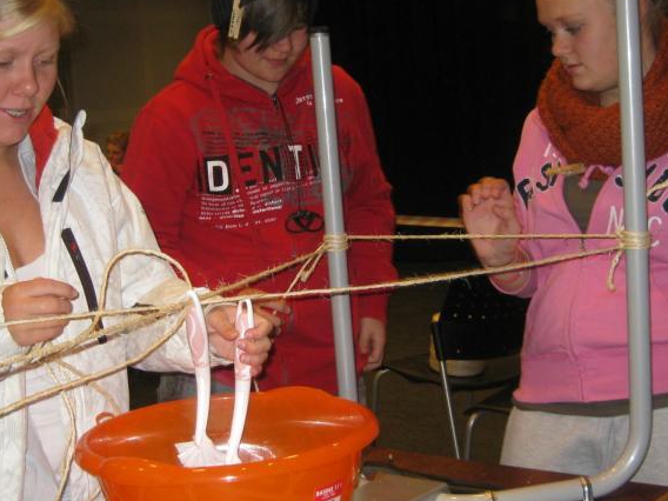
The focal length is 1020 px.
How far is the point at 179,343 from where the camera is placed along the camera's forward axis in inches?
51.2

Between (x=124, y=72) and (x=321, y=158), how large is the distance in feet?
23.2

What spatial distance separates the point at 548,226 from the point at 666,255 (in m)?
0.18

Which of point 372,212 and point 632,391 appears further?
point 372,212

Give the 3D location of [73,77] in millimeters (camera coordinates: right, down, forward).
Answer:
(-1989, -1324, 7774)

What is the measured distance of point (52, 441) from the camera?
4.18 feet

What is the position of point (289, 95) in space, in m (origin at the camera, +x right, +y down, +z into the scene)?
(-0.08, -0.28, 1.88)

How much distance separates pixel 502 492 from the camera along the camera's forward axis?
49.0 inches

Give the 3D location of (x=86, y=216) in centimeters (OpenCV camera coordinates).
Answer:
(-33, -5, 137)

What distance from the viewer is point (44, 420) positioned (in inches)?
50.2

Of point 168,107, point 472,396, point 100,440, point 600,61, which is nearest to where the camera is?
point 100,440

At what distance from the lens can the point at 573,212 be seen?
1.50 metres

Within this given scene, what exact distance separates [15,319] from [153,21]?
25.0ft

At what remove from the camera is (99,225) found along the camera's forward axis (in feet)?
4.49

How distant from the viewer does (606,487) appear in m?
1.27

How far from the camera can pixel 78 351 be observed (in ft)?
4.22

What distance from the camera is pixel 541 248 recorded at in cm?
154

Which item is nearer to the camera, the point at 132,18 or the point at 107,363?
the point at 107,363

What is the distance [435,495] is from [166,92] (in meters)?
0.92

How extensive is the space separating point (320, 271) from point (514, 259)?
406 mm

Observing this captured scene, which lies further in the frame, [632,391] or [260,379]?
[260,379]

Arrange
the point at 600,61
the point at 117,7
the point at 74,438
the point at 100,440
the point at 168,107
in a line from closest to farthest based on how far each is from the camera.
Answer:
the point at 100,440 < the point at 74,438 < the point at 600,61 < the point at 168,107 < the point at 117,7

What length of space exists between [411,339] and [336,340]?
431 cm
